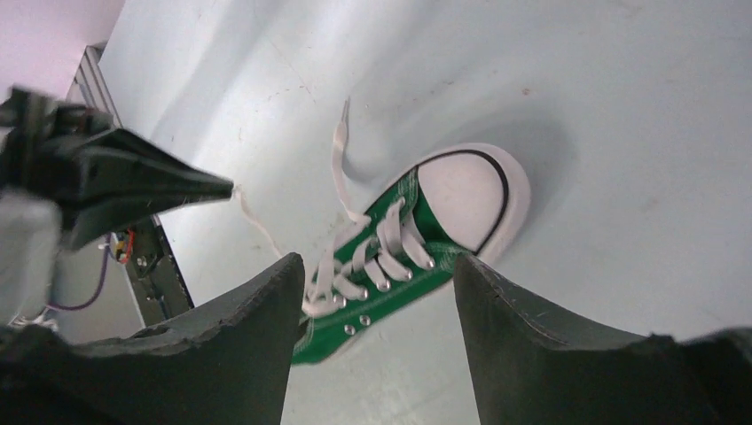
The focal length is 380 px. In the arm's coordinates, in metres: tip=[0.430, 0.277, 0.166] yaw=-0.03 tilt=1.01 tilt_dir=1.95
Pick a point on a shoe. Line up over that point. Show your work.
Shoe: pixel (450, 210)
Spot straight below the gripper: (474, 241)
Offset right in the image ≈ -0.017 m
Offset up in the image ≈ 0.021 m
Image right, in the arm's axes = (cos(yaw), sin(yaw)) = (cos(-0.03), sin(-0.03)) = (1.000, -0.030)
Image up, in the arm's axes = (-sin(yaw), cos(yaw)) = (0.030, 1.000)
Move = offset right * image right + offset up * image up = -0.017 * (1.000, -0.030) + 0.021 * (0.030, 1.000) = (-0.016, 0.022) m
Target = tip + move = (0.430, 0.277) + (-0.016, 0.022) = (0.414, 0.299) m
Distance to move = sqrt((-0.016)^2 + 0.022^2) = 0.027 m
Lined up before the move (within 0.02 m)? 0.027 >= 0.02, so no
